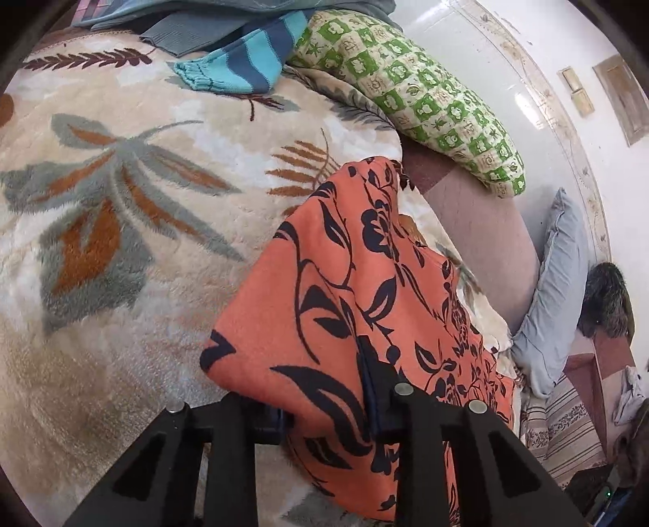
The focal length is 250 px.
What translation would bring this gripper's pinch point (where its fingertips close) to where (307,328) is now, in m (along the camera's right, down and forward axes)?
(-0.006, -0.017, -0.042)

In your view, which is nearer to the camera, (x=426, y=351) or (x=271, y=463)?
(x=271, y=463)

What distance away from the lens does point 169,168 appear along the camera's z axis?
116 millimetres

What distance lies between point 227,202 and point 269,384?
11.3 centimetres

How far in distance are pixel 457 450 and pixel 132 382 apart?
120 mm

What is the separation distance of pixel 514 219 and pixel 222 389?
0.66m

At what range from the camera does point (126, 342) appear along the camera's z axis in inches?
2.86

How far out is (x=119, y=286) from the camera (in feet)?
0.26

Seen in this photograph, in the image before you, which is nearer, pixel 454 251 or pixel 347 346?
pixel 347 346

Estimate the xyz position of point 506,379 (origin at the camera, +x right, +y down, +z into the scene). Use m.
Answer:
(0.339, 0.187, 0.341)

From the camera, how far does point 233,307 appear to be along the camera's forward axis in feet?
0.26

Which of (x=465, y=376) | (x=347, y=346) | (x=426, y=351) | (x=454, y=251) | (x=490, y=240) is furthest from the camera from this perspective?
(x=490, y=240)

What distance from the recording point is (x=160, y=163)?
11.2 cm

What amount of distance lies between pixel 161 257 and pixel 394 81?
390mm

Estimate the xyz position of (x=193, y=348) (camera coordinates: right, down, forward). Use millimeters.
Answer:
(-57, 31, 95)

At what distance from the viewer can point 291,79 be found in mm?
271

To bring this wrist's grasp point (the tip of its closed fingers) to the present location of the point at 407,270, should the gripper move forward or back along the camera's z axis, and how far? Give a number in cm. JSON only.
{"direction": "forward", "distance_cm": 6.6}

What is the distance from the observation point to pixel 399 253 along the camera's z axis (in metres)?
0.20

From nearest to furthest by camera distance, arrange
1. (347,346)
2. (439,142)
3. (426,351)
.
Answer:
(347,346)
(426,351)
(439,142)

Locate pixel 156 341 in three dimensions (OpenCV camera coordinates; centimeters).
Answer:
(-6.9, 2.6, 8.4)

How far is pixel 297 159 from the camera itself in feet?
0.69

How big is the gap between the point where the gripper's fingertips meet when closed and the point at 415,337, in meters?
0.07

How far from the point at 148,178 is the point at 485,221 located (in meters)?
0.57

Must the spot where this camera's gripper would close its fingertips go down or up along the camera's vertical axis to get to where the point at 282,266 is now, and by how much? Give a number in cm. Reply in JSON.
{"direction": "up", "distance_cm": 4.0}

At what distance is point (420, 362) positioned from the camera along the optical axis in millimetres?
148

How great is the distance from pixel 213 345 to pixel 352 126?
367mm
